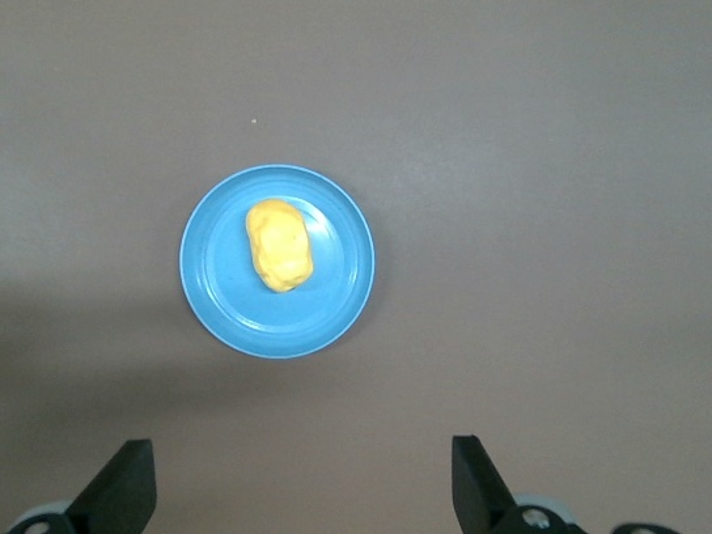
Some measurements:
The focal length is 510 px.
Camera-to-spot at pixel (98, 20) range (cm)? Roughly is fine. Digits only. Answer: 51
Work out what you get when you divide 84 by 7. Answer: 84 divided by 7 is 12.
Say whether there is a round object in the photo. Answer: Yes, there is
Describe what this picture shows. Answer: A smooth yellow lump sits on a round blue plate on a plain grey-brown surface, with two dark gripper fingers at the bottom edge.
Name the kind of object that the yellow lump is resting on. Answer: A blue plate
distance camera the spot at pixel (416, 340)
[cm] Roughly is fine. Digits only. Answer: 55
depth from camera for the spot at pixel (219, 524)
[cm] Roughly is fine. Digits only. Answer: 55
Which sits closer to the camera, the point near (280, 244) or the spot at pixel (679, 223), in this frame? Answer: point near (280, 244)
